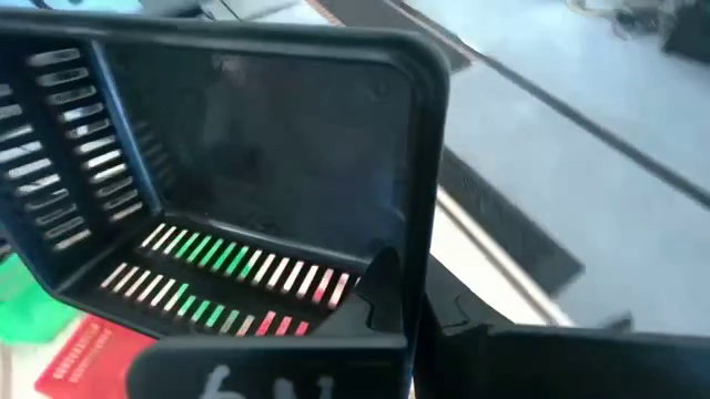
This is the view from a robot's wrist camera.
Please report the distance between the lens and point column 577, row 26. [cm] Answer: 241.8 centimetres.
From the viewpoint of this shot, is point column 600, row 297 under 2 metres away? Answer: Yes.
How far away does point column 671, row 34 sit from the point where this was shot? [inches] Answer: 83.6 inches.
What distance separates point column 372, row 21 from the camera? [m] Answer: 2.680 metres.
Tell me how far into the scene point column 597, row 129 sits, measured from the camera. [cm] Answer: 186.4 centimetres.
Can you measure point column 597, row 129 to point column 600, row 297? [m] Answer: 0.955 metres.
